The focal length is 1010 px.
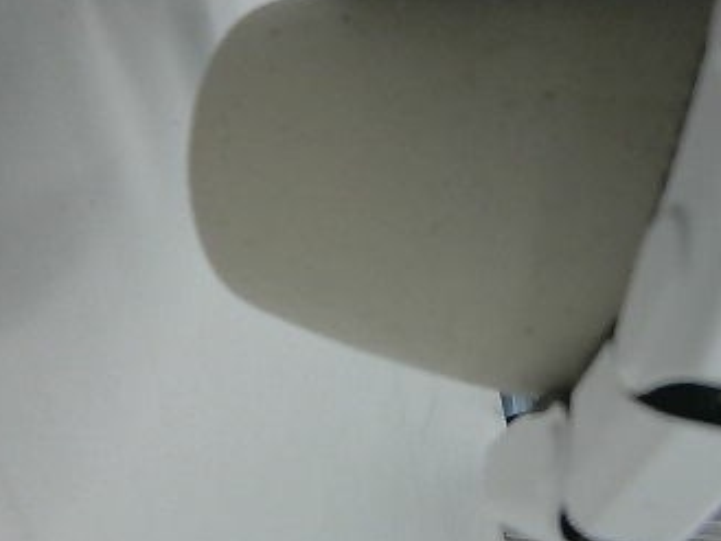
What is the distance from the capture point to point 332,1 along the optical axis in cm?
13.9

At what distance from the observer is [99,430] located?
0.901ft

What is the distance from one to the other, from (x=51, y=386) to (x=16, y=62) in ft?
0.25

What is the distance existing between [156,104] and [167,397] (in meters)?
0.08

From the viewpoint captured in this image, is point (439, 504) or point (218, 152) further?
point (439, 504)

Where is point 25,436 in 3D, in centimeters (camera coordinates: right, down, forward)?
(-7.7, 3.8, 24.9)

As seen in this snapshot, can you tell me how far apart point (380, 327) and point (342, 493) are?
307 millimetres

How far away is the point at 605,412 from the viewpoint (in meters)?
0.10

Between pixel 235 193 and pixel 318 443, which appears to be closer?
pixel 235 193

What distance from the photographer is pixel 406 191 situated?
0.12 m

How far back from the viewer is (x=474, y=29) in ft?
0.39

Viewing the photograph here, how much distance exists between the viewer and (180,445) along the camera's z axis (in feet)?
1.02

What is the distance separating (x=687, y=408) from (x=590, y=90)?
3.7 cm

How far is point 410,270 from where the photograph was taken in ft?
0.41

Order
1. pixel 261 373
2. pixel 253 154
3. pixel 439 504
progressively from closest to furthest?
1. pixel 253 154
2. pixel 261 373
3. pixel 439 504

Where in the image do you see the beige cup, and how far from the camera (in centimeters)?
[430,180], 12.0 centimeters

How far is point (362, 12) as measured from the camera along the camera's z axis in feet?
0.44

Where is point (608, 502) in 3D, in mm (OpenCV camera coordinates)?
(26, 24, 106)
